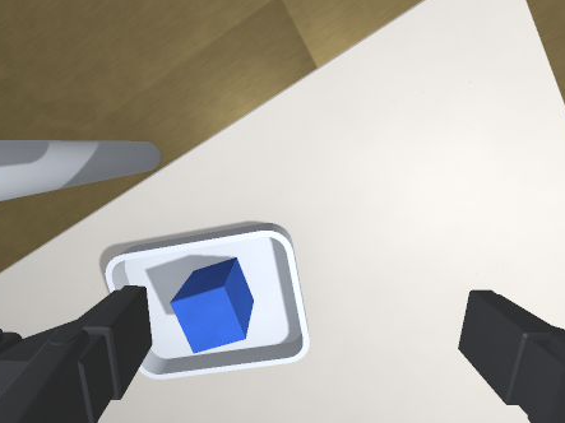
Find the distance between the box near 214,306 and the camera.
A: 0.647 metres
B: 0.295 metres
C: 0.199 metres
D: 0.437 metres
B: 0.295 metres
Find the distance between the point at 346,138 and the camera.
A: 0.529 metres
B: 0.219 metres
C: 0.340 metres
C: 0.340 metres
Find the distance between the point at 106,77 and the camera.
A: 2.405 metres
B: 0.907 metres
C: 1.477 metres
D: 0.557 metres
B: 0.907 metres
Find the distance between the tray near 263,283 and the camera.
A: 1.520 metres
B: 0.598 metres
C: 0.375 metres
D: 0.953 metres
C: 0.375 metres
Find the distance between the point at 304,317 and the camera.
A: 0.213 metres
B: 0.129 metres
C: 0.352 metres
C: 0.352 metres
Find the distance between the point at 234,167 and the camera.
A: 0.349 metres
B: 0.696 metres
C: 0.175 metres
A: 0.349 metres
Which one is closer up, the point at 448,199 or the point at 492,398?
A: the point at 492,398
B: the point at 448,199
B: the point at 448,199
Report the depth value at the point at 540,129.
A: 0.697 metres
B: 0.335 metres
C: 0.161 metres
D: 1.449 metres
B: 0.335 metres
